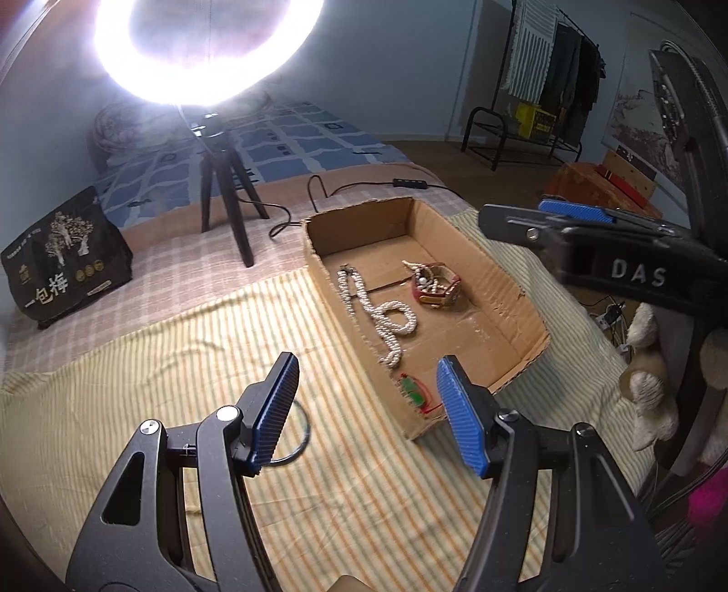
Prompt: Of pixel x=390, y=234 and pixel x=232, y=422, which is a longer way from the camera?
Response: pixel x=390, y=234

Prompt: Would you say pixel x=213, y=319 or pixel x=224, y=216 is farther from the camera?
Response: pixel x=224, y=216

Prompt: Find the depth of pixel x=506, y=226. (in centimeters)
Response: 12.3

